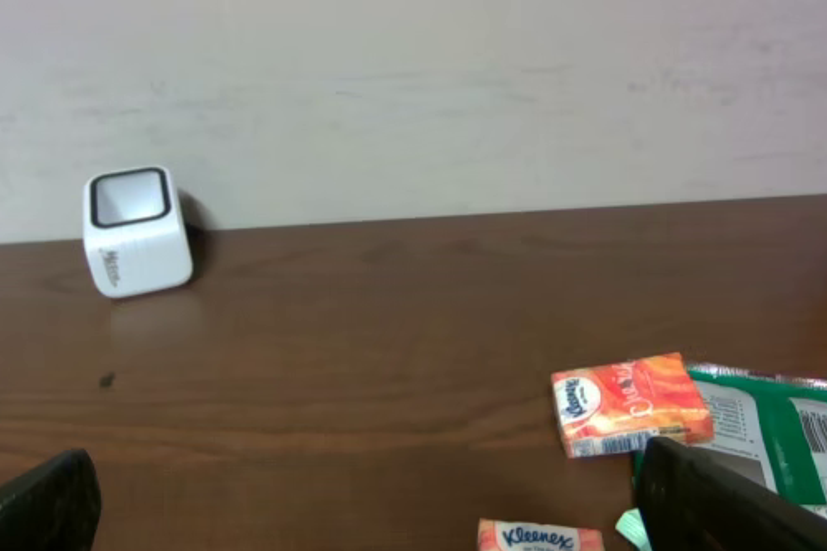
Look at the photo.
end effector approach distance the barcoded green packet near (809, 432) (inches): 6.4
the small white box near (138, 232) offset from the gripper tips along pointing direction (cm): 38.5
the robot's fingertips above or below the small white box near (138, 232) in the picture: below
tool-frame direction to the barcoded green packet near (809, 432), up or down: down
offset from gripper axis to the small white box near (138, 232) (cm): left 19.9 and down 7.6
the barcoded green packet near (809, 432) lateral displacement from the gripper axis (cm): right 24.6
